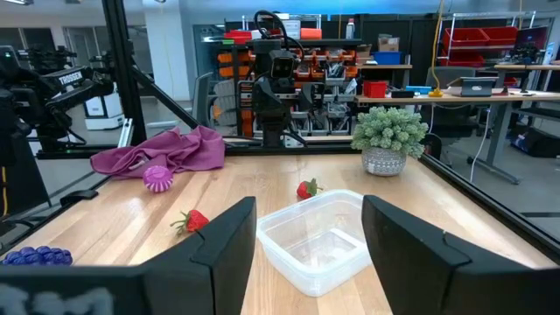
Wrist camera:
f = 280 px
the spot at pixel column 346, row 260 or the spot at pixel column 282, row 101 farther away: The spot at pixel column 282, row 101.
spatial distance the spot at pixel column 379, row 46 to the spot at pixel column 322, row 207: 4.43 m.
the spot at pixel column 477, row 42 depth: 3.82 m.
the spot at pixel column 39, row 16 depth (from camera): 3.89 m.
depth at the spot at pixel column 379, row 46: 4.22 m.
